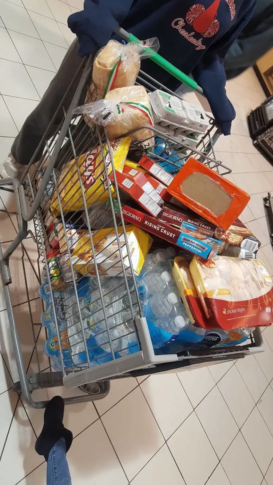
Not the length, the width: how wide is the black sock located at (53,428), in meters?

0.10 m.

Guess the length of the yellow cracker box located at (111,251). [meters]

0.25 m.

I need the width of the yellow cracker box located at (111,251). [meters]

0.15 m.

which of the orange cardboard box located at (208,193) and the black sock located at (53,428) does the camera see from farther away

The black sock.

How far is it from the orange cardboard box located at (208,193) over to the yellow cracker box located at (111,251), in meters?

0.34 m.

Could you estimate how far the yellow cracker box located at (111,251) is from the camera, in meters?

1.21 m.

